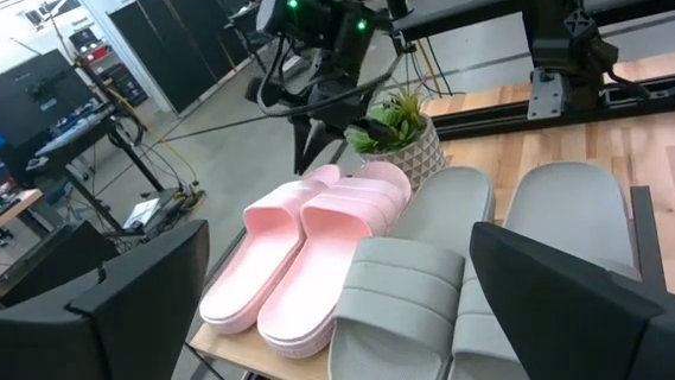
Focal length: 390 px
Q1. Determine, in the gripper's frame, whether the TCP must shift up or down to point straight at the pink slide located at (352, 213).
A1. Down.

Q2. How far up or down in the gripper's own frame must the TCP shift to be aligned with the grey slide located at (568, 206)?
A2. Down 7.7cm.

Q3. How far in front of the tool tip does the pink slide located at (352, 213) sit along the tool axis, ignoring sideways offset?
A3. About 30.4cm.

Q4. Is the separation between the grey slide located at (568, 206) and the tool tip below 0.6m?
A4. yes

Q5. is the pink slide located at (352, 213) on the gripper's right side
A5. yes

